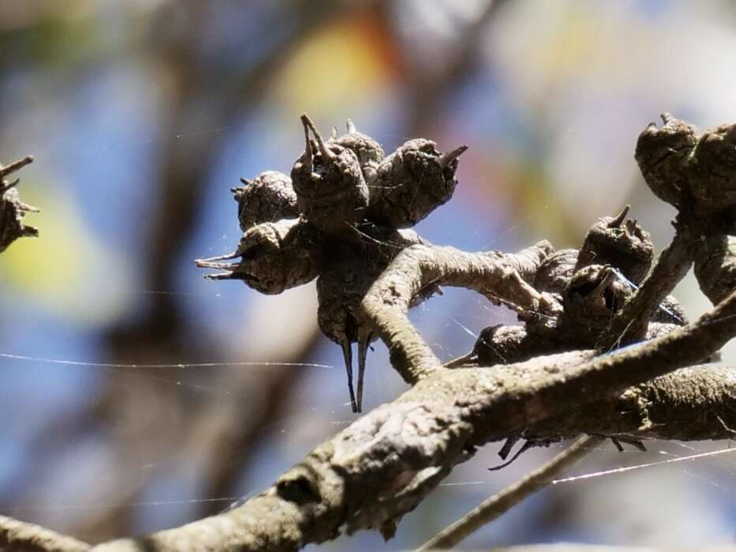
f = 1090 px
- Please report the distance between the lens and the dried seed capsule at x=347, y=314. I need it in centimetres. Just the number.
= 11.5
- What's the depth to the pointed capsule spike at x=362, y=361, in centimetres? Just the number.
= 11.2
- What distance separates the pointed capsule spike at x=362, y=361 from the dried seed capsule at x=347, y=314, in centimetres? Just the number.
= 0.6
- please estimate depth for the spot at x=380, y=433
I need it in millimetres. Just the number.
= 84
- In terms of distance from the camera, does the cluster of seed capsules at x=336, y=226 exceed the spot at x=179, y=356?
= nope
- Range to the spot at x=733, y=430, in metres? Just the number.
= 0.107
